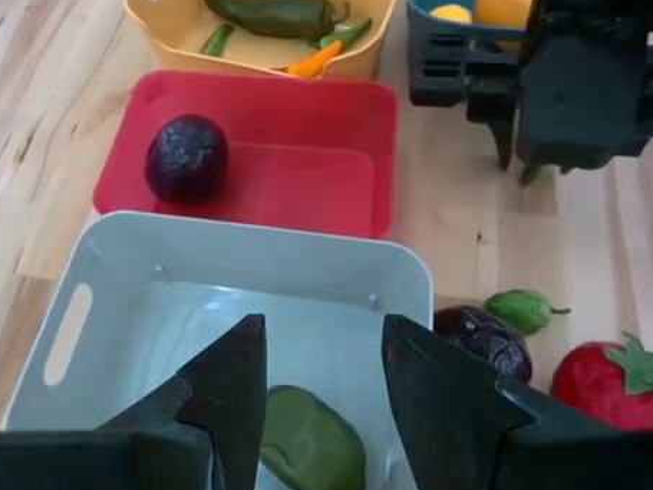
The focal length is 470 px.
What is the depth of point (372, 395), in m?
0.287
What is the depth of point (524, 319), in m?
0.289
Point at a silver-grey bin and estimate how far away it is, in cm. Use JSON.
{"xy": [104, 303], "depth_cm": 28.4}
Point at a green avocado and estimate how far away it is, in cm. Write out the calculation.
Position in the image: (313, 444)
Endpoints: (284, 483), (338, 413)
Apparent span = √((338 − 284)² + (483 − 413)²) = 88 px
Real span ≈ 4.4 cm
Distance from the camera = focal length × real span / apparent span = 470 × 4.4 / 88 = 23.5 cm
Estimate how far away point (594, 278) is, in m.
0.314
